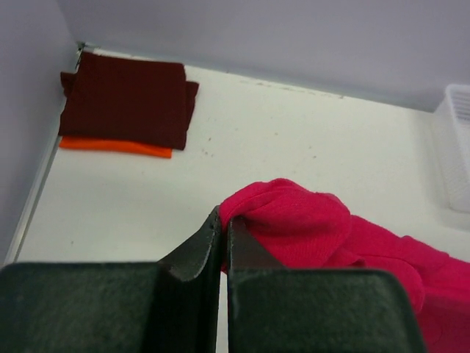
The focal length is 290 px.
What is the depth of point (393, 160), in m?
0.739
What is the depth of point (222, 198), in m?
0.614
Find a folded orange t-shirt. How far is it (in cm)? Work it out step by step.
Location: (117, 147)
Edges: (60, 142), (171, 152)
Size in the image = √((171 - 60)² + (152 - 142)²) = 111 px
Actual size ≈ 22.2 cm
Depth = focal length × actual size / size in the image = 290 × 22.2 / 111 = 58.0 cm
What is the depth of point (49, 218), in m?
0.536
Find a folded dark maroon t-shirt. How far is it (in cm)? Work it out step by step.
Location: (128, 101)
Edges: (64, 92), (193, 108)
Size in the image = √((193 - 64)² + (108 - 92)²) = 130 px
Actual size ≈ 27.5 cm
Depth = focal length × actual size / size in the image = 290 × 27.5 / 130 = 61.3 cm
